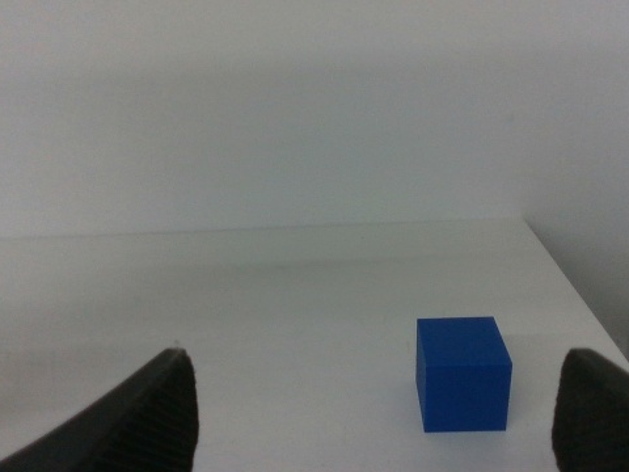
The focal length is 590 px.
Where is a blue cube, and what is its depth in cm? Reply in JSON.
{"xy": [463, 374], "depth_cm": 33.9}
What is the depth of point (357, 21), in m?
0.567
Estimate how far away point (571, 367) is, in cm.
11.0
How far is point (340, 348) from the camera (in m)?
0.450
